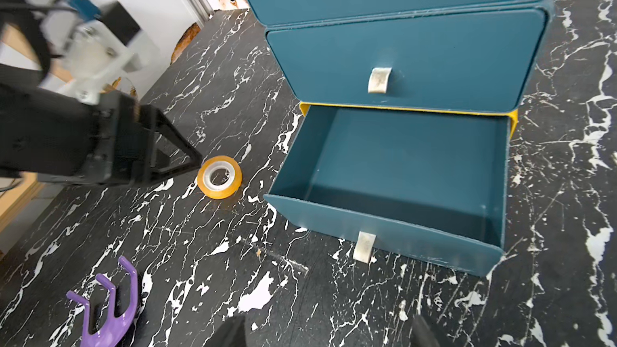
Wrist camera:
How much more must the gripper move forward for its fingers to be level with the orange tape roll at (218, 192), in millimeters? The forward offset of the orange tape roll at (218, 192) from the gripper's fingertips along the gripper's axis is 231 millimeters.
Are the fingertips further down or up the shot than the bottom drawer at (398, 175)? In the shot, the fingertips appear further down.
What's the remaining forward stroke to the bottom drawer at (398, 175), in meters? Moving straight along its axis, the tool tip reaches the level of the bottom drawer at (398, 175) after 0.190 meters.
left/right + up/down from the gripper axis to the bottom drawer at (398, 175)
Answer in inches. To line the gripper up with the bottom drawer at (398, 175) in its own frame, it should move 2.7 inches right and 1.5 inches down.
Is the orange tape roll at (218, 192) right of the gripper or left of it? Horizontally, the orange tape roll at (218, 192) is offset from the gripper to the left.
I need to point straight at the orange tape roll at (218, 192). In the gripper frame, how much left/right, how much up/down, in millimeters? The alignment correction needed for the orange tape roll at (218, 192) in the end effector's frame is 141 millimeters left and 82 millimeters down.
